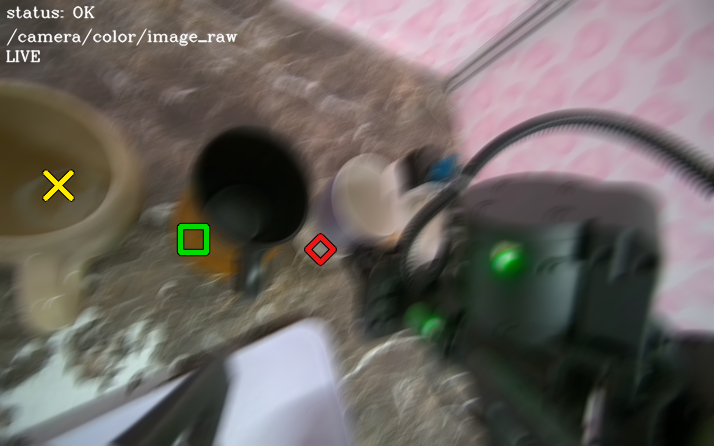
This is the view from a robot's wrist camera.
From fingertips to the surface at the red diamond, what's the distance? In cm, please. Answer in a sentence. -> I estimate 23.1 cm.
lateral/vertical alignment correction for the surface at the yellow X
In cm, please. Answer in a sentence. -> Move the gripper 23.1 cm to the left and 2.3 cm up.
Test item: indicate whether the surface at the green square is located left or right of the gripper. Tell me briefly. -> Going by the photo, left.
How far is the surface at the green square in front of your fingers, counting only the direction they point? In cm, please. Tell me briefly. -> 15.2 cm or so.
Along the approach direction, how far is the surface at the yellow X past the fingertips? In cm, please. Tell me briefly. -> Around 13.4 cm to go.
